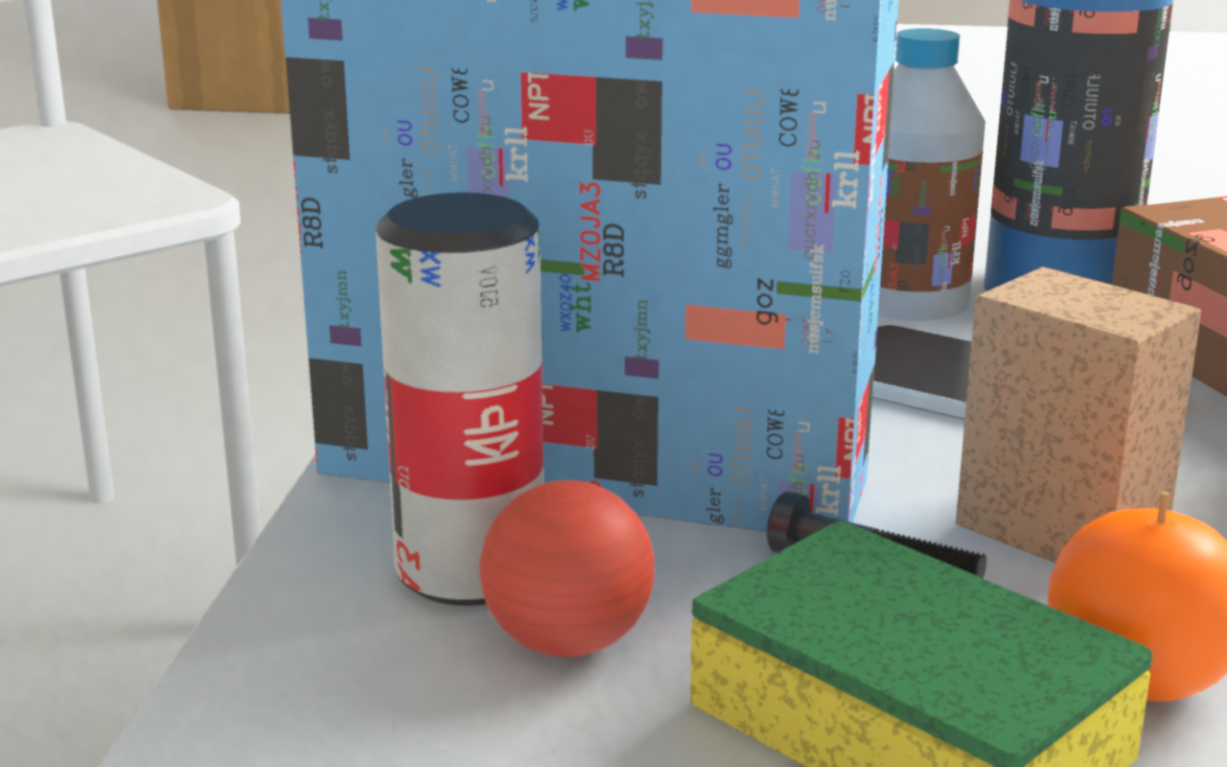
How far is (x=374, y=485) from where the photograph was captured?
66.9cm

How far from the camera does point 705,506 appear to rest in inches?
25.03

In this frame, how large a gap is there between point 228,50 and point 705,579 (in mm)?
3336

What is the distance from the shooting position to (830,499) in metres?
0.621

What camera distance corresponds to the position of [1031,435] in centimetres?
60.3

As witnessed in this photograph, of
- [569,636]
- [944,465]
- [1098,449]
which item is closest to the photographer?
[569,636]

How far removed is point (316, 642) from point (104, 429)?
5.015ft

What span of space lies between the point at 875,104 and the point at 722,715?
20.7cm

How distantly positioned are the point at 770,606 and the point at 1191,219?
38.2 centimetres

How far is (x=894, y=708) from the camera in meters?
0.465

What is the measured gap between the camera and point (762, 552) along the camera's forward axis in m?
0.619

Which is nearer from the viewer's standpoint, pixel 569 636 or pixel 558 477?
pixel 569 636

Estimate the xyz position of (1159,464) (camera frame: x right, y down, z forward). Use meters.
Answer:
(0.193, 0.029, 0.602)

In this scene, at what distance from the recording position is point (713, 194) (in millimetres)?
588

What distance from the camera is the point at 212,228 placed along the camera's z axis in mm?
1577

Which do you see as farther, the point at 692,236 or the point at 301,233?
the point at 301,233

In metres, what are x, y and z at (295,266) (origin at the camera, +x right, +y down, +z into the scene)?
(-0.528, -0.195, 2.824)
